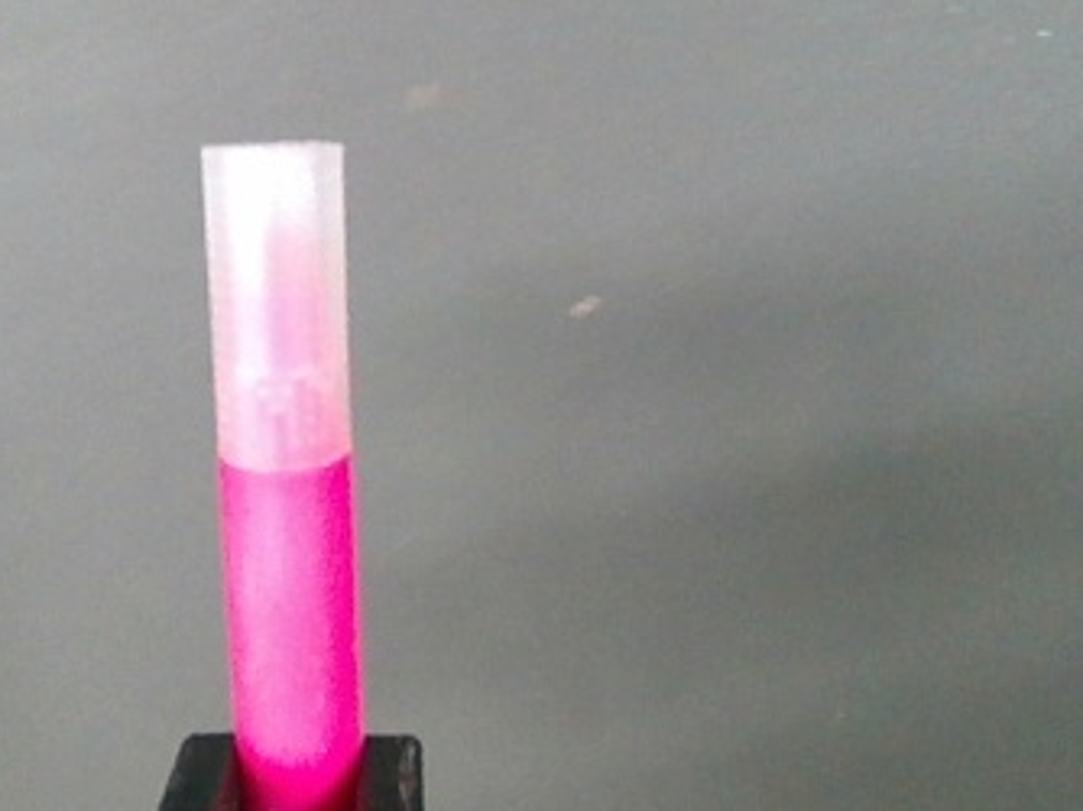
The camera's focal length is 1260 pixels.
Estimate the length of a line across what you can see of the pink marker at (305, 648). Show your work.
Physical size ≈ 1.5 cm
Opposite edges: (231, 651), (358, 646)
Size in the image = √((358 − 231)² + (651 − 646)²) = 127 px
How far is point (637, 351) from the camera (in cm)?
36.1
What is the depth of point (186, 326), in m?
0.356
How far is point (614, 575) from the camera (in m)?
0.374
